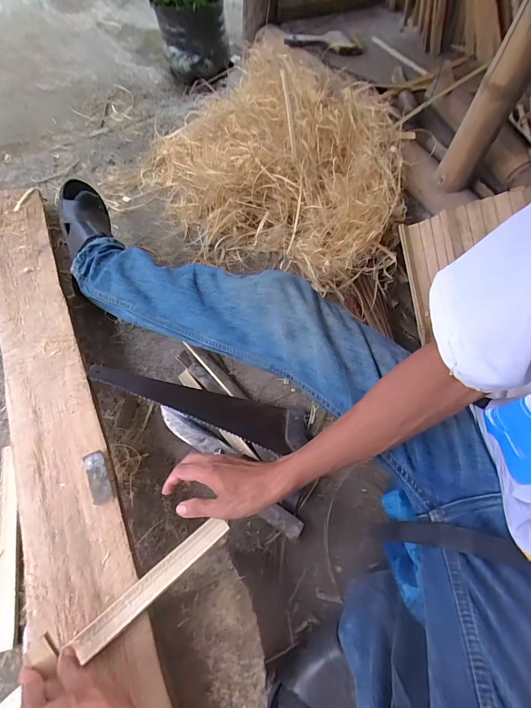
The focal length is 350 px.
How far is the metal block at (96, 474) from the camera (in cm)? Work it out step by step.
Endpoints: (92, 452), (105, 502)
Physical size ≈ 7.5 cm
Size in the image = sqrt((105 - 92)^2 + (502 - 452)^2) = 52 px
Distance = focal length * physical size / size in the image = 350 * 7.5 / 52 = 50.5 cm
